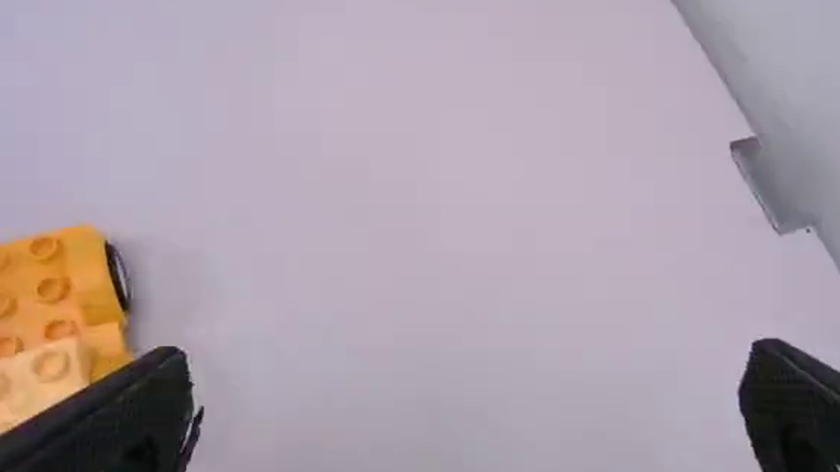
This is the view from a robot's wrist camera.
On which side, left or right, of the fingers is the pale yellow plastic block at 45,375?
left

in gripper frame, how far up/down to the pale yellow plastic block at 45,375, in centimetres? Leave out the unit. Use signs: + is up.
-6.5

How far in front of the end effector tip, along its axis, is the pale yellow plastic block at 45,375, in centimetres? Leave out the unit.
6.2

